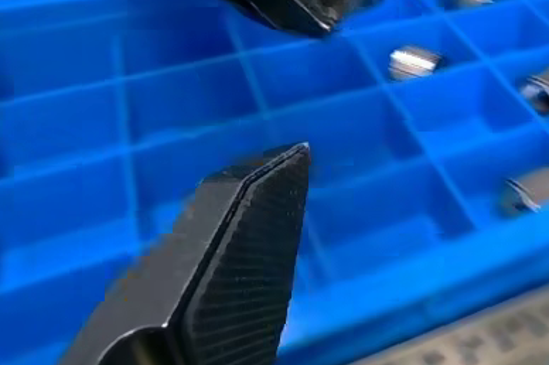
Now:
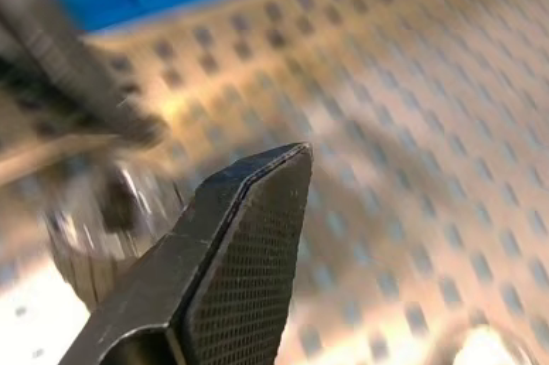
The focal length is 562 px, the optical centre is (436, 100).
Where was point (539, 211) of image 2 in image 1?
out of view
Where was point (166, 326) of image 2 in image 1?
on the gripper
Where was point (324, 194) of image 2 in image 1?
out of view
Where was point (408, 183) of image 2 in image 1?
out of view
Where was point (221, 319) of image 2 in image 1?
on the gripper
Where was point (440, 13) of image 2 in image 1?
out of view
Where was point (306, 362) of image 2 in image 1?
out of view
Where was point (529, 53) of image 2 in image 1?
out of view
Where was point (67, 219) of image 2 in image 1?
out of view
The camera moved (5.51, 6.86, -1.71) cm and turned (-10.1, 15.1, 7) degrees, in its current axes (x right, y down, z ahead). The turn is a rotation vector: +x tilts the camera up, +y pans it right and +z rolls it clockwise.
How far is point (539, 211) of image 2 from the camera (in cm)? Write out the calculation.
In image 1: out of view, so can't triangulate
Depth by eye ≈ 21.6 cm
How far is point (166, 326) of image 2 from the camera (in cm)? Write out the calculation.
In image 1: it moves with the camera, so can't triangulate
Depth by eye ≈ 5.6 cm
